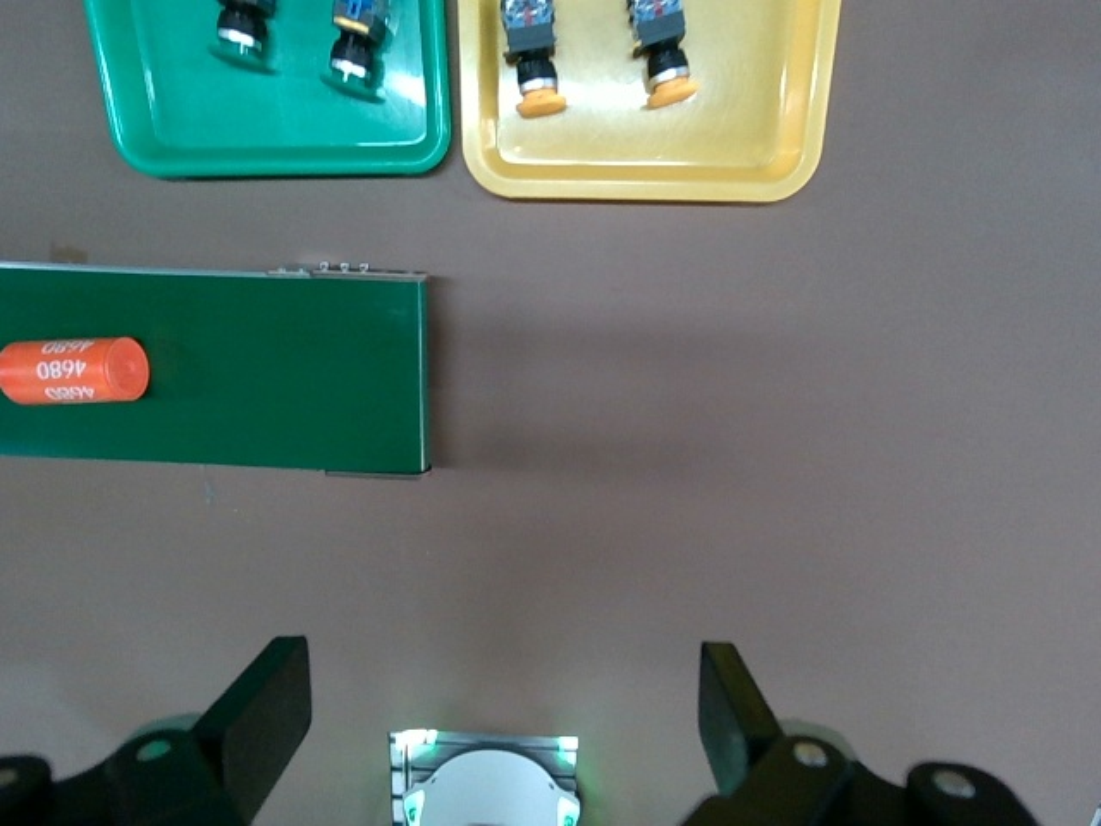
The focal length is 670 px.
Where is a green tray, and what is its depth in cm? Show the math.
Location: (190, 116)
Endpoints: (104, 88), (446, 88)
Apparent span = 446 - 104 = 342 px
Actual span ≈ 24.9 cm
Depth = focal length * actual span / apparent span = 670 * 24.9 / 342 = 48.8 cm
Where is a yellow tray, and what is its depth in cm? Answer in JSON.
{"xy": [744, 141], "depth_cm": 51.1}
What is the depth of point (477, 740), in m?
0.699
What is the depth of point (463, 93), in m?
0.484
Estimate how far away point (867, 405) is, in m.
0.577
